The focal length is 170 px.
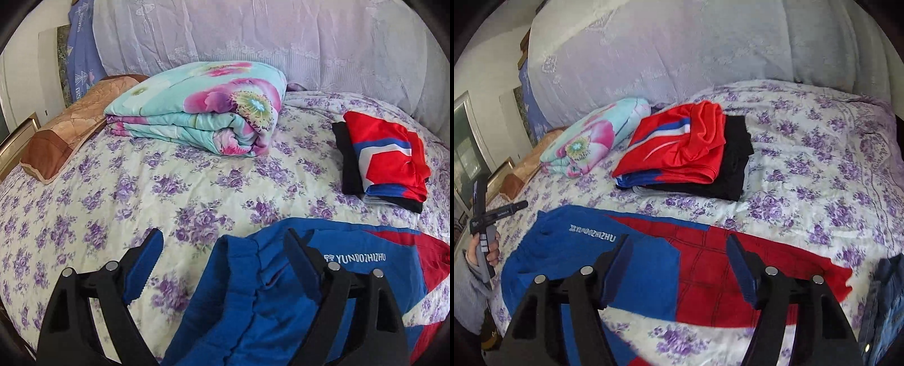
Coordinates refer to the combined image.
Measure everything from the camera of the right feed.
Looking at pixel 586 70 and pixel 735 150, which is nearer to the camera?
pixel 735 150

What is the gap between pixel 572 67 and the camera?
0.60 meters

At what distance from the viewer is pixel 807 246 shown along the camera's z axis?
200 millimetres

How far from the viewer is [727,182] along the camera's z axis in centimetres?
28.1

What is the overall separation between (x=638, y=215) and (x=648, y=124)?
0.697 ft

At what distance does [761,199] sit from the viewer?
0.29 metres

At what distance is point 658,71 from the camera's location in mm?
568

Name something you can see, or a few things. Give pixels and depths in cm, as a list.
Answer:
- pants [581, 253]: 26.3 cm

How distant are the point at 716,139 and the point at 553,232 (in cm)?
39.8

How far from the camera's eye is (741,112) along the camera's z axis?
1.470ft

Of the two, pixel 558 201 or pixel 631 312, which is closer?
pixel 631 312

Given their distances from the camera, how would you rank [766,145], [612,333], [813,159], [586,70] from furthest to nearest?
[586,70] > [766,145] > [813,159] > [612,333]

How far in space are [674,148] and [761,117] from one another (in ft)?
0.98

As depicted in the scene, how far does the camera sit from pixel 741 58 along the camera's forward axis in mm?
400

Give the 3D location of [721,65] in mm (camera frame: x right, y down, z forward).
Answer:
(135, -418, 447)

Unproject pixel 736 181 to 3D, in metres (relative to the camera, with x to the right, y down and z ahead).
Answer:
(0.095, -0.018, 0.283)

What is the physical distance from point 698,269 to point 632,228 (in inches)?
5.65

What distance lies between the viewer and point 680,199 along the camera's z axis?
1.074 ft
